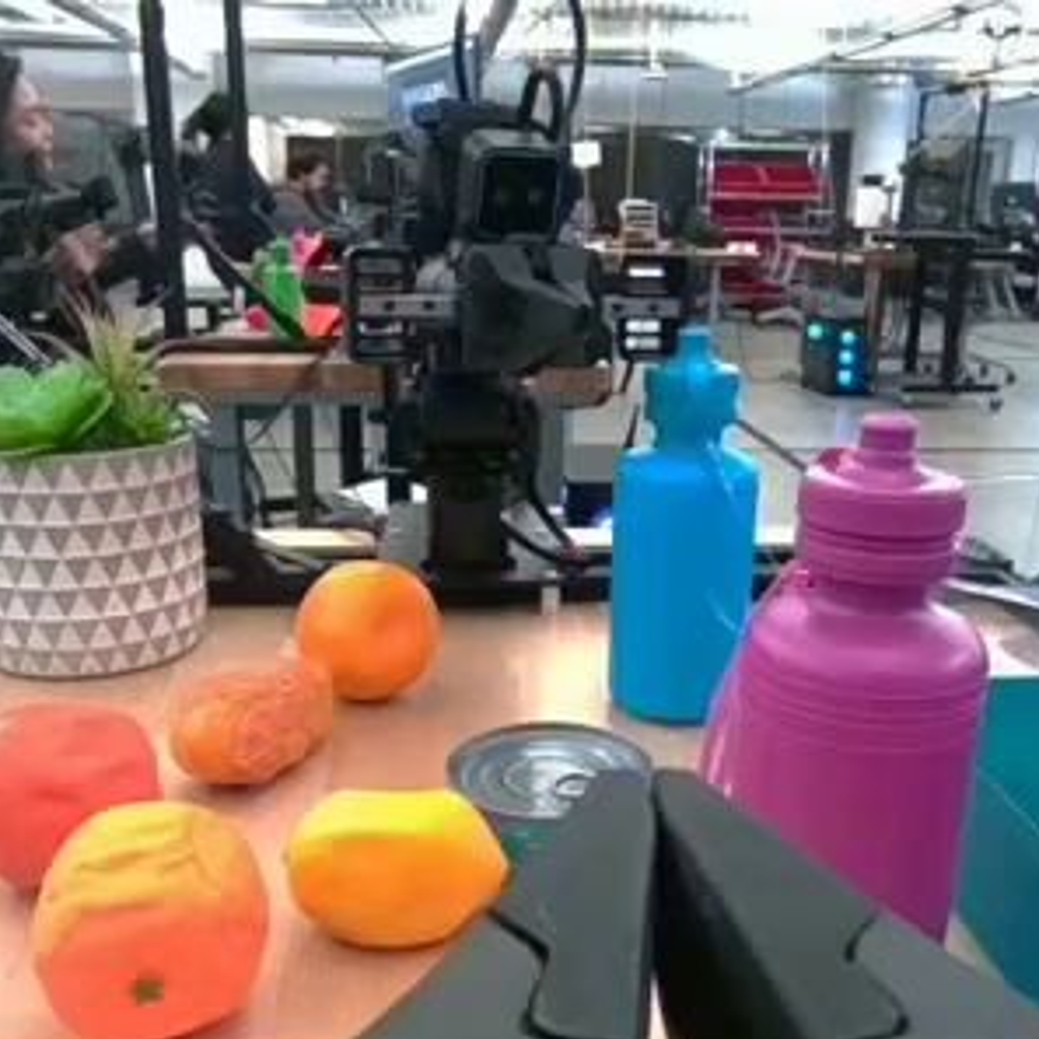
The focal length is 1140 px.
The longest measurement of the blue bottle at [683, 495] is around 19.8 cm.
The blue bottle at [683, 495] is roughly 6.9 cm across.
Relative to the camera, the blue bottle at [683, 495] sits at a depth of 54.7 cm.
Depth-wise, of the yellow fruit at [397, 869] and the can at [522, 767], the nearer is the yellow fruit.
